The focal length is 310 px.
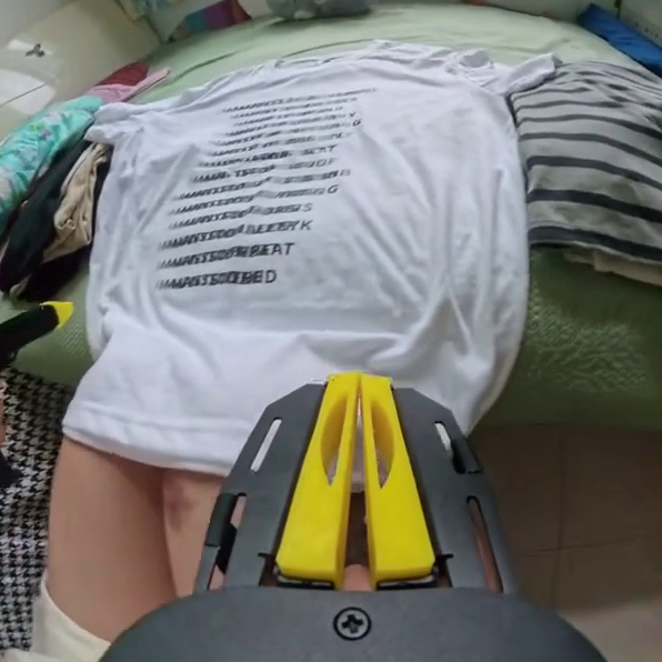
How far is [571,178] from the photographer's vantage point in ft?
0.633

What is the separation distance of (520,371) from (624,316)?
0.114m

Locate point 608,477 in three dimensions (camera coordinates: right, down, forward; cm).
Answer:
(66.2, 32.1, 48.9)

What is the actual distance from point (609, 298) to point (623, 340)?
0.040 meters

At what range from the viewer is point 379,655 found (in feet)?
0.100

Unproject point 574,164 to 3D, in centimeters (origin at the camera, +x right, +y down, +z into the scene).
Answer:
(19.6, -15.1, 19.3)

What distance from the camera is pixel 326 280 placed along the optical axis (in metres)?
0.270

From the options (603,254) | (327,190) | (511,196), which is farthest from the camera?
(327,190)

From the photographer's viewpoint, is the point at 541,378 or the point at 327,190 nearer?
the point at 541,378

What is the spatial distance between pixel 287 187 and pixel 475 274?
22.5 centimetres

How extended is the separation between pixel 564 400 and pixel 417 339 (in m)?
0.150

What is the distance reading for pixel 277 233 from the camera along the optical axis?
0.300m

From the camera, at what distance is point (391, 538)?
56 millimetres

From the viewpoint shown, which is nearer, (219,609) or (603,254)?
(219,609)

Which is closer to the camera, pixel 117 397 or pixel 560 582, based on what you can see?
pixel 117 397

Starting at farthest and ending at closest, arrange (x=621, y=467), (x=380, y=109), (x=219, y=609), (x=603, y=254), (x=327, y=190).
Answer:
(x=621, y=467)
(x=380, y=109)
(x=327, y=190)
(x=603, y=254)
(x=219, y=609)

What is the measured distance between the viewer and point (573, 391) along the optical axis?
8.43 inches

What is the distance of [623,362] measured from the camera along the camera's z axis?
0.635 feet

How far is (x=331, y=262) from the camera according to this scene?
0.273 m

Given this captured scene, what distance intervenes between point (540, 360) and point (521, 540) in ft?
1.870

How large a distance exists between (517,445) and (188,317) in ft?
2.241

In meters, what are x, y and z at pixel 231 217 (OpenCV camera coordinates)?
(-0.111, -0.128, 0.332)

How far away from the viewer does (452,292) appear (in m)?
0.235
